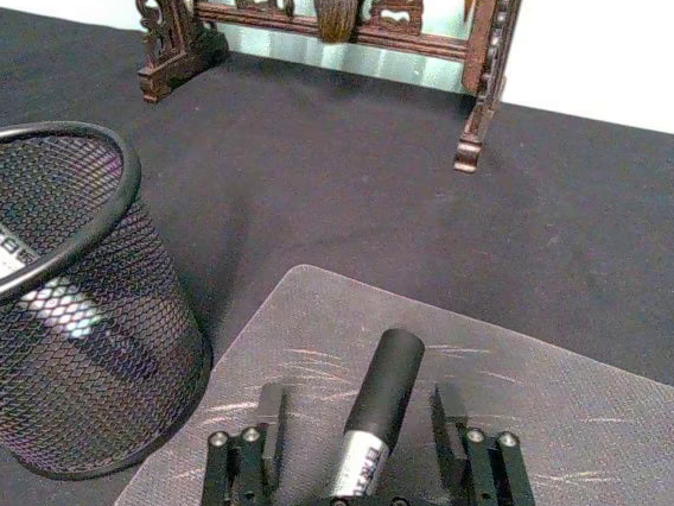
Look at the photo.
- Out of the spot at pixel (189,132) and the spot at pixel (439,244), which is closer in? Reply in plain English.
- The spot at pixel (439,244) is nearer the lens.
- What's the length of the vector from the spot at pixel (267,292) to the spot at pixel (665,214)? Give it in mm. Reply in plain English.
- It comes to 226 mm.
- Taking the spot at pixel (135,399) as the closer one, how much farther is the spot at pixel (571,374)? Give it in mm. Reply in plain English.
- The spot at pixel (571,374) is 37 mm farther back.
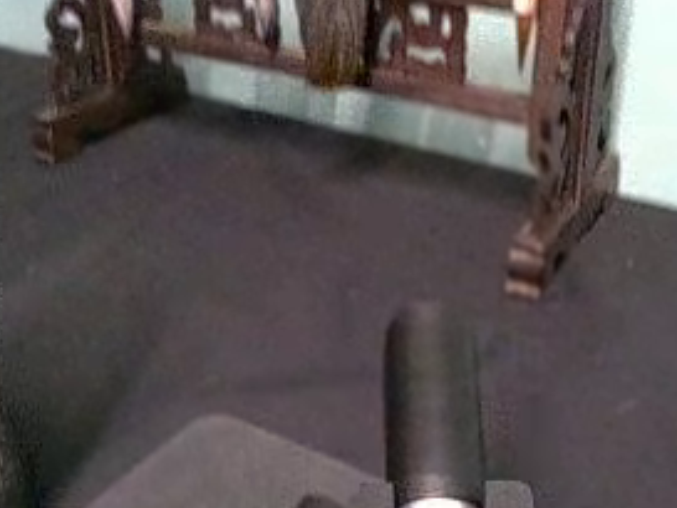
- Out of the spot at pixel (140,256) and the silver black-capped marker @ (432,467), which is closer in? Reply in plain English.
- The silver black-capped marker @ (432,467) is nearer the lens.
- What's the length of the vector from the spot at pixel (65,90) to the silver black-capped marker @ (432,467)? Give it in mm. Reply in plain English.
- It comes to 378 mm.
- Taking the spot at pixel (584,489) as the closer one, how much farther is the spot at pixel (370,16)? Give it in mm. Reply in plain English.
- The spot at pixel (370,16) is 127 mm farther back.
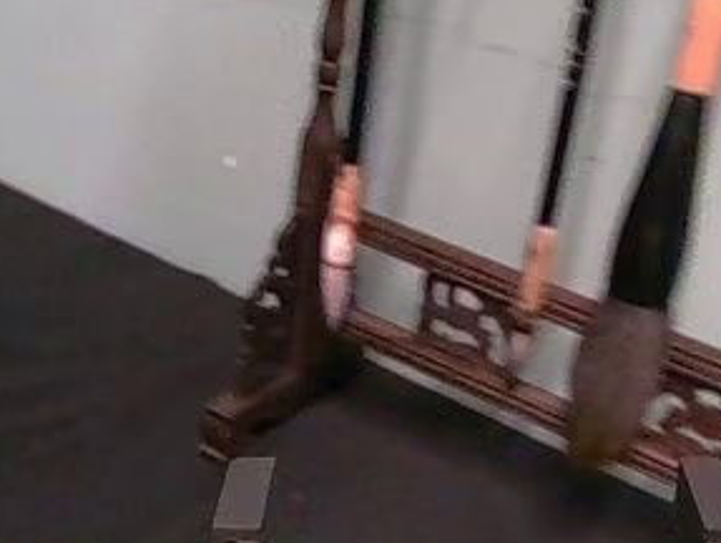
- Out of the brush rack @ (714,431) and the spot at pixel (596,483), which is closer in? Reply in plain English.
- The brush rack @ (714,431) is nearer the lens.
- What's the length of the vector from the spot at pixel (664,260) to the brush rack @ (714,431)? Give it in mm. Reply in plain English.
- It comes to 77 mm.
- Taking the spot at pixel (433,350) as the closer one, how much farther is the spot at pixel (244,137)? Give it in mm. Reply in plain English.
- The spot at pixel (244,137) is 115 mm farther back.
